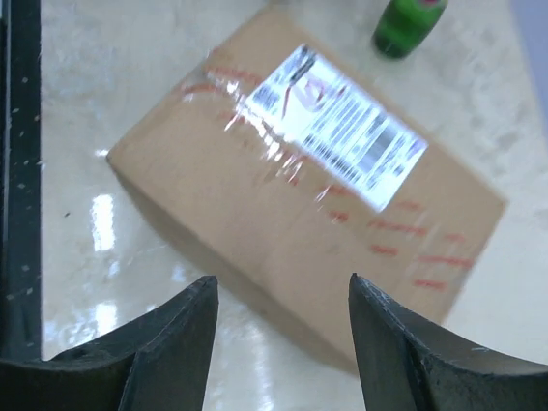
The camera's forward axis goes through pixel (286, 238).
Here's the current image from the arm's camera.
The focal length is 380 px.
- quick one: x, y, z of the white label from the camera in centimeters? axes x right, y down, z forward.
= (2.1, -10.0, 29.0)
